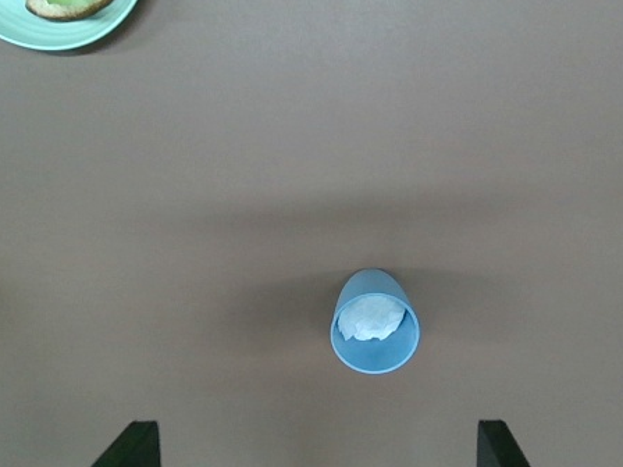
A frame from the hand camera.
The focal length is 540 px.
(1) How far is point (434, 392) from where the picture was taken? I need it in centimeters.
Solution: 60.3cm
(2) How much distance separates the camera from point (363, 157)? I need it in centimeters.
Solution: 53.8cm
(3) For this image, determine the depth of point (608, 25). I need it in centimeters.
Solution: 48.6cm
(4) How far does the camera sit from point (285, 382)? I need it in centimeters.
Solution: 61.2cm
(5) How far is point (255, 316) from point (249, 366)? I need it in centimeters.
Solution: 6.1cm
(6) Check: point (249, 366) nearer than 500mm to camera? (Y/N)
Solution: N
